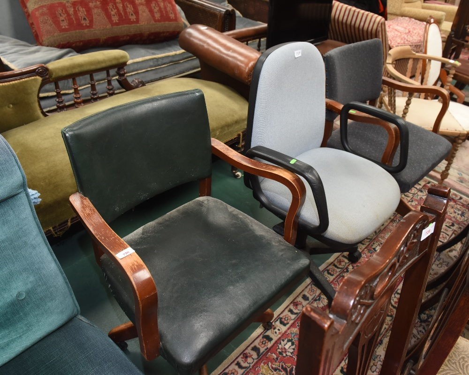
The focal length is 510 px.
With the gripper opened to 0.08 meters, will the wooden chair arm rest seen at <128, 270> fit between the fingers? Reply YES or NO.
YES.
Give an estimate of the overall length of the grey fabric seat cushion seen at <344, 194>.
0.43 meters.
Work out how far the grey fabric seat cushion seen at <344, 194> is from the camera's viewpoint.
1.60 meters.
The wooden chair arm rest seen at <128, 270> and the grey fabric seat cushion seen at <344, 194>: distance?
0.75 meters.
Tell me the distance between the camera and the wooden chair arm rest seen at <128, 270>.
1.18 meters.
